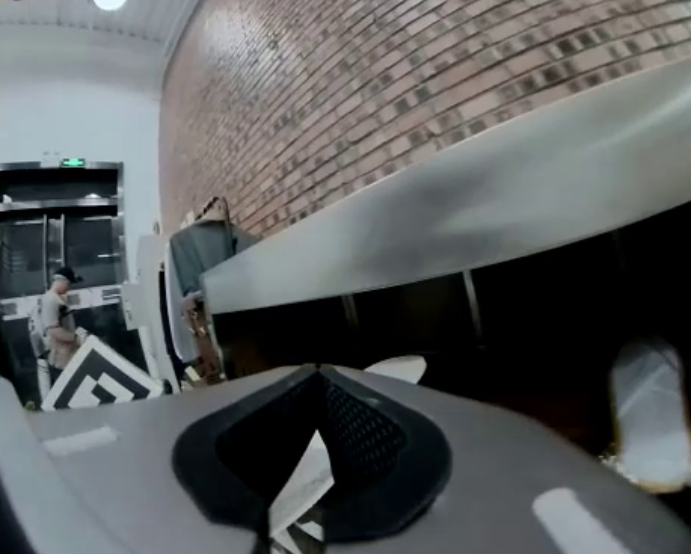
Question: From the camera's viewpoint, is the spot at 477,192 closer in than the spot at 180,165? Yes or no?
Answer: Yes.

Question: Where along the depth axis is the spot at 154,289, counting from the camera, in centimetres?
Answer: 178.3 cm.

Question: So which is further, the spot at 230,98 or the spot at 423,177?
Answer: The spot at 230,98.

Question: Depth of the spot at 177,88 from the viewer, in centimetres?
Answer: 191.7 cm.

Question: depth from camera for the spot at 177,319
Give it in centimetres.
Answer: 73.6 cm.

Question: Taking depth into account, what's the distance between the spot at 230,98 and the spot at 180,165, in centimetres?
Answer: 120.1 cm.

Question: Checking: how far is the spot at 477,192 from the spot at 154,289, in centimetres?
Answer: 253.6 cm.

